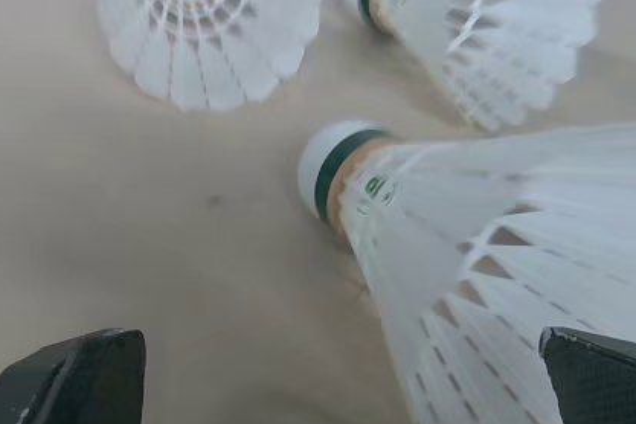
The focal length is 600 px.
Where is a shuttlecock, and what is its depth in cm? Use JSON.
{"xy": [208, 8], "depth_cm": 19.0}
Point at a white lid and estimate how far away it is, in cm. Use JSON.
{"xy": [333, 134], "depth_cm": 14.3}
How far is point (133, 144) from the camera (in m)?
0.165
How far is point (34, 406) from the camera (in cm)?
6.7
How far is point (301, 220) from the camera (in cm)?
15.2
